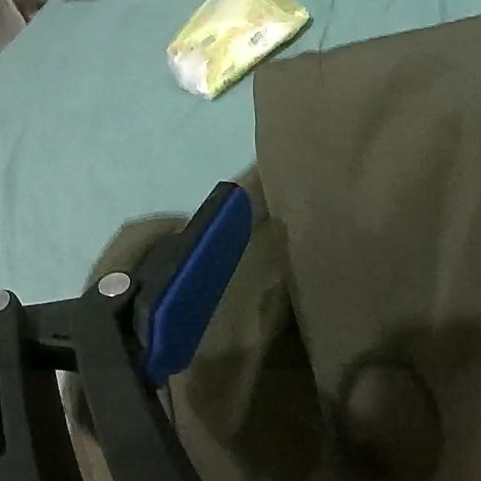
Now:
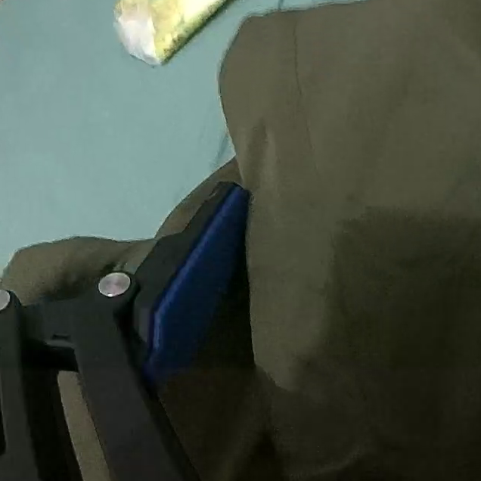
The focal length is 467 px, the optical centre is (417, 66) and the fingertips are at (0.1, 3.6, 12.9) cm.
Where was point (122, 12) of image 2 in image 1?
[177, 52]
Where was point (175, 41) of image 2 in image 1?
[226, 83]
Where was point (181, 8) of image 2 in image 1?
[231, 56]
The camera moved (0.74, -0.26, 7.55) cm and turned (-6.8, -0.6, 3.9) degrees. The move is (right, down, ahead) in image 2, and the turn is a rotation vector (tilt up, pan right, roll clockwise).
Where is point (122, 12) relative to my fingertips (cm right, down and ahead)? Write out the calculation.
In image 1: (177, 52)
Lens distortion: too large to triangulate
Depth ≈ 27.8 cm
Right of the camera ≈ -20.7 cm
Down from the camera ≈ -3.7 cm
From the fingertips = (right, down, depth) - fingertips = (-20.7, -3.7, 27.8) - (0.1, 3.6, 12.9) = (-20.8, -7.3, 14.9) cm
Between the fingers? no
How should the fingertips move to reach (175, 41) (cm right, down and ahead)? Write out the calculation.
In image 1: (226, 83)
Lens distortion: too large to triangulate
Depth ≈ 26.4 cm
Right of the camera ≈ -15.1 cm
Down from the camera ≈ -1.5 cm
From the fingertips = (right, down, depth) - fingertips = (-15.1, -1.5, 26.4) - (0.1, 3.6, 12.9) = (-15.2, -5.1, 13.5) cm
Between the fingers? no
